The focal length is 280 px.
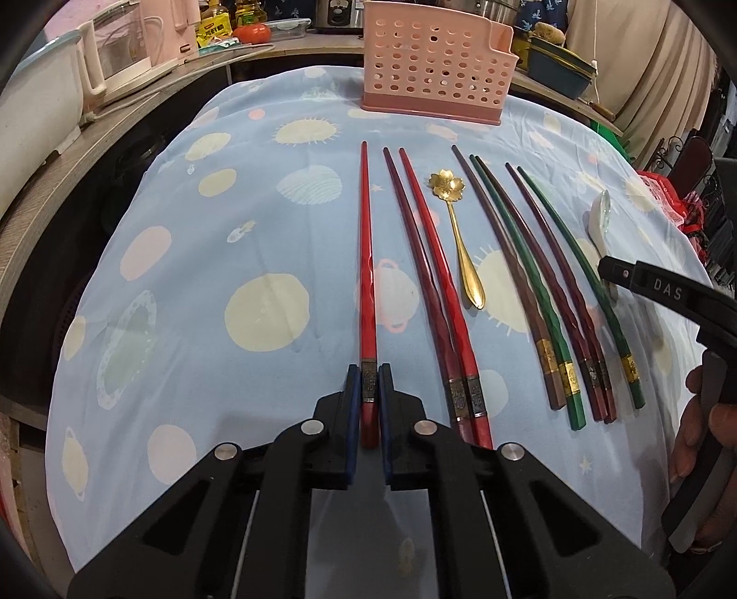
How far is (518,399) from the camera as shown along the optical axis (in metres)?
0.12

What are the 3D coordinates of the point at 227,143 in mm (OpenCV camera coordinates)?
(-145, -160, 232)

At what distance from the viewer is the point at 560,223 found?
0.19 meters

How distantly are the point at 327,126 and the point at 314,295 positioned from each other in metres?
0.20

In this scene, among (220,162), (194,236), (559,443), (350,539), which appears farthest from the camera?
(220,162)

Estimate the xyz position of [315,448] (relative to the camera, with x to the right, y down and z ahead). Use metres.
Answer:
(-0.015, 0.041, 0.070)

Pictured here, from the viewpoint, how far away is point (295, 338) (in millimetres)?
134

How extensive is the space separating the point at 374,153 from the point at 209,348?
200 mm

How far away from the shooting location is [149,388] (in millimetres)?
109

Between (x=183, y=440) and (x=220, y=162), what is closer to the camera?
(x=183, y=440)

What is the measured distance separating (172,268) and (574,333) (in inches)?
10.10

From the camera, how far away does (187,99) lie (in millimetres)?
368

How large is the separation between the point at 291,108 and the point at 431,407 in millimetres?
342

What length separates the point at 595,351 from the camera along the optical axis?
0.442 ft

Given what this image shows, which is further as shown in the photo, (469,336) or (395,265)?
(395,265)

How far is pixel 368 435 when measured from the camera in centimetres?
10.8

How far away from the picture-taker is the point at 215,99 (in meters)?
0.30

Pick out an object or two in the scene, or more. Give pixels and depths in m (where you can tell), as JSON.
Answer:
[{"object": "pink perforated utensil basket", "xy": [433, 60], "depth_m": 0.231}, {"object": "kettle", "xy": [138, 46]}, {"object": "gold flower spoon", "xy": [461, 240], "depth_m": 0.176}, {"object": "red chopstick", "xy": [366, 258], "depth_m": 0.162}]
